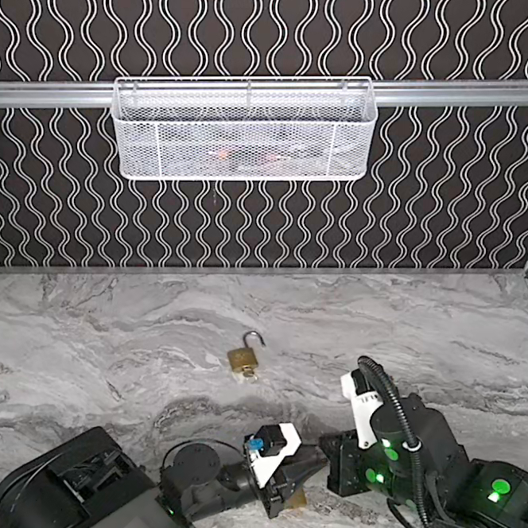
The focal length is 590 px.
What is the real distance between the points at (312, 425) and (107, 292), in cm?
49.0
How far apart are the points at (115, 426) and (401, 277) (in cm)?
65.8
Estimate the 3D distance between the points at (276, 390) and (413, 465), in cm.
49.9
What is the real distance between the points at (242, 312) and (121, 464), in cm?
61.2
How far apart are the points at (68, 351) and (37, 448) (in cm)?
20.0
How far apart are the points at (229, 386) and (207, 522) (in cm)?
25.0
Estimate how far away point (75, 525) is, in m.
0.50
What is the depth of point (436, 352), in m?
1.10
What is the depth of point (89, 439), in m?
0.58
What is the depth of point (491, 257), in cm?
124.9
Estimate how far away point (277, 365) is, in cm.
108.7
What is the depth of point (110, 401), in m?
1.04
